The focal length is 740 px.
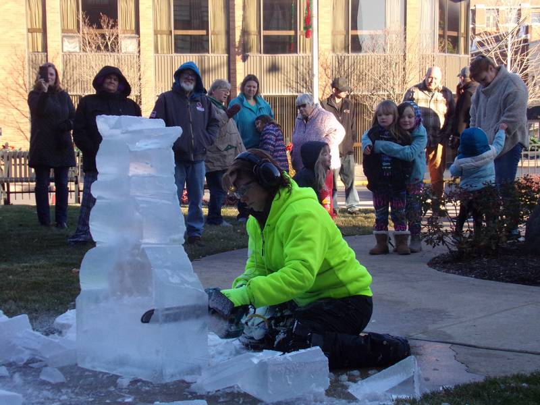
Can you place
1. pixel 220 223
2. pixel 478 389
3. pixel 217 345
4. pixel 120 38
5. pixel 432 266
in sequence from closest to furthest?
pixel 478 389 < pixel 217 345 < pixel 432 266 < pixel 220 223 < pixel 120 38

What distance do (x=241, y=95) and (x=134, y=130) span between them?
6.76 m

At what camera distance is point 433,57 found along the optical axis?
29312 millimetres

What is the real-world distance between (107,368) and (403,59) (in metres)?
26.2

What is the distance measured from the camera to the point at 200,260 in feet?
23.6

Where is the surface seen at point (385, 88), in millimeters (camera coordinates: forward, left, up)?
(28625, -4485, 4433)

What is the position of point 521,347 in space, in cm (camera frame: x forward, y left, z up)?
(408, -139, -80)

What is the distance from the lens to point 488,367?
378 cm

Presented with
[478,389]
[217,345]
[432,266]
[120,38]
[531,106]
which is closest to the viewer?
[478,389]

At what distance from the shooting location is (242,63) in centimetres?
2934

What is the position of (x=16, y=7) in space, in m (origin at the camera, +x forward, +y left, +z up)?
(28.67, 9.84, 7.58)

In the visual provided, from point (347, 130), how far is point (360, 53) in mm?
18577

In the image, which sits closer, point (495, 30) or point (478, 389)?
point (478, 389)

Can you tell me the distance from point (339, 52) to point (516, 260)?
78.1 feet

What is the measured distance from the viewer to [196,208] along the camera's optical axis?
8.12 meters

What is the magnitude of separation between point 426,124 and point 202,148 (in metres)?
3.13

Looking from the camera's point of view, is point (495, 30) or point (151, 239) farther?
point (495, 30)

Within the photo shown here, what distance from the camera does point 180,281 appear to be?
357 cm

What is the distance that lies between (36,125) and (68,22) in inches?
845

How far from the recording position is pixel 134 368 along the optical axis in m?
3.66

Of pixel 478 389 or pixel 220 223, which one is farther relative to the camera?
pixel 220 223

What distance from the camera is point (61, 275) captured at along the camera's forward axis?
6.25m

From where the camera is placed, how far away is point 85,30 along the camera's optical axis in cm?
2866
